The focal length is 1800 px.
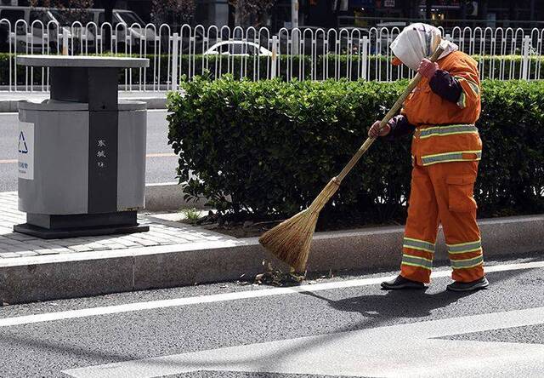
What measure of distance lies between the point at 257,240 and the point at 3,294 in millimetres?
1990

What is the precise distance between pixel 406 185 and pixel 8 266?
3800mm

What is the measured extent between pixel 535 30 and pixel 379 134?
3231 centimetres

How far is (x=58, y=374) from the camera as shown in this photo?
7.90 meters

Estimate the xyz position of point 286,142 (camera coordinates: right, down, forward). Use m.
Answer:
(0.09, -0.31, 11.90)

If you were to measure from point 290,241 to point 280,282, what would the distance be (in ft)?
0.85

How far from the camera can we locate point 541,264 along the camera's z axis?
12021mm

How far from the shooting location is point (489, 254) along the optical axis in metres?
12.4

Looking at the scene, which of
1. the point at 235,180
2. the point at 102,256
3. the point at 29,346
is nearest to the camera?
the point at 29,346

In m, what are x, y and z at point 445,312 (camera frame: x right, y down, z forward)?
(0.96, 0.68, 9.94)

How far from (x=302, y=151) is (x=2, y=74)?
2386cm

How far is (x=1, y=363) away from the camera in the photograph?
8135 millimetres

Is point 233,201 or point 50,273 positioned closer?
point 50,273

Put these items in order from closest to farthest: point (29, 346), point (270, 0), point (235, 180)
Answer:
1. point (29, 346)
2. point (235, 180)
3. point (270, 0)

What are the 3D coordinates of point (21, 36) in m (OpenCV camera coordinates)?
(-5.32, -3.24, 38.15)

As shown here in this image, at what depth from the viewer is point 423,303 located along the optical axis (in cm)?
1029

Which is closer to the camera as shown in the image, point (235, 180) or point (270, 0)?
point (235, 180)

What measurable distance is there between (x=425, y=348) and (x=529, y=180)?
16.5 feet

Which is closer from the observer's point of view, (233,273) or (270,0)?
(233,273)

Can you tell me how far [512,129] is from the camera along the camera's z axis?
43.2 ft

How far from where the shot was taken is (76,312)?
31.7 ft

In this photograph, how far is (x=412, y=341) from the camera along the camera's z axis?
8.92 meters

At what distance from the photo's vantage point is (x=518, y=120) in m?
13.2
